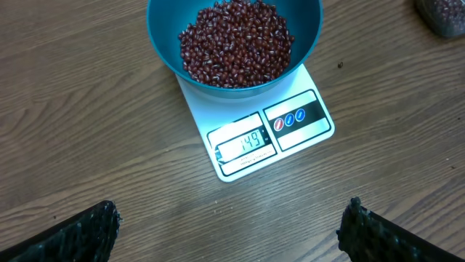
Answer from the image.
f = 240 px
Input: Report x, y, z in cm for the display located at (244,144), relative to the camera, with axes x right, y forward, z up.
Output: 1.3, 27.9, -1.5
